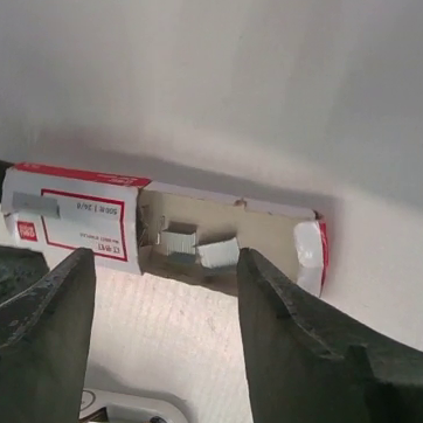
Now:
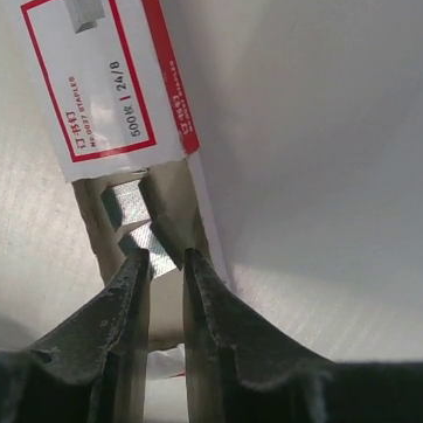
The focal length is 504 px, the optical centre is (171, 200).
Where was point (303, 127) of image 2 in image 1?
[289, 208]
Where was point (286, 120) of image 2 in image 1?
[277, 204]
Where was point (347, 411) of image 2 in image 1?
on the gripper
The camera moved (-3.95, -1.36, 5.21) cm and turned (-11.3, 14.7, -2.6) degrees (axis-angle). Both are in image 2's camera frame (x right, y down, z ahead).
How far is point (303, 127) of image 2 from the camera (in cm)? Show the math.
Same point in image 1: (289, 208)
Lens distortion: small
With the camera's turn undone = (289, 208) rotated by (11.3, -14.7, 2.6) degrees = (160, 111)
Parallax in x = 160 - 303 = -143 px
Pixels from centre = 160 - 171 = -11 px
Depth = (focal length × move right - pixels from centre × move ahead) / parallax = (504 × (-3.95) - (-11) × 5.21) / (-143) = (-1990.8 - (-57.31)) / (-143) = -1933.49 / (-143) = 13.5 cm
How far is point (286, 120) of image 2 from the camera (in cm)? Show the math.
Same point in image 1: (277, 204)
Lens distortion: small
With the camera's turn undone = (277, 204) rotated by (11.3, -14.7, 2.6) degrees = (148, 106)
Parallax in x = 148 - 286 = -138 px
Pixels from centre = 148 - 171 = -23 px
Depth = (focal length × move right - pixels from centre × move ahead) / parallax = (504 × (-3.95) - (-23) × 5.21) / (-138) = (-1990.8 - (-119.83)) / (-138) = -1870.97 / (-138) = 13.6 cm
